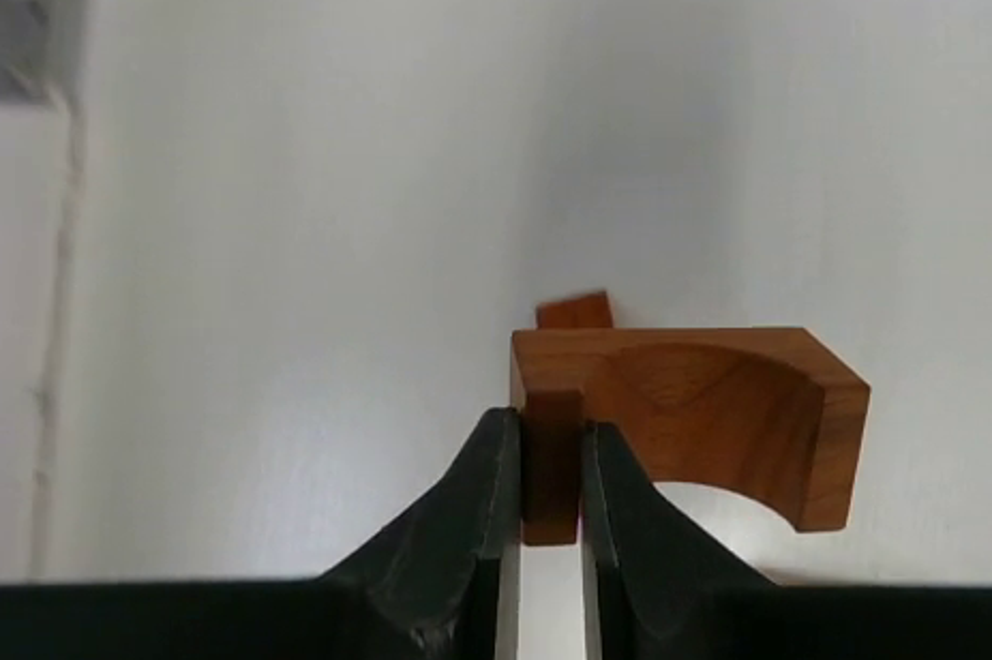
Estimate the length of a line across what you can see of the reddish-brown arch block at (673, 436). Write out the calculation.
True size ≈ 6.1 cm
Opposite edges: (525, 436), (860, 436)
Size in pixels = 860 - 525 = 335 px
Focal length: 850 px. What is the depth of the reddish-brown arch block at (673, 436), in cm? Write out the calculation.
Distance from the camera = focal length · true size / size in pixels = 850 · 6.1 / 335 = 15.5 cm
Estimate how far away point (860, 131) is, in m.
0.32
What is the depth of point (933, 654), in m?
0.03
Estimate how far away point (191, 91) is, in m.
0.35
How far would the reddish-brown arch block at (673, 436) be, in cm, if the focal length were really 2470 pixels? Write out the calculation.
Distance from the camera = focal length · true size / size in pixels = 2470 · 6.1 / 335 = 45.0 cm
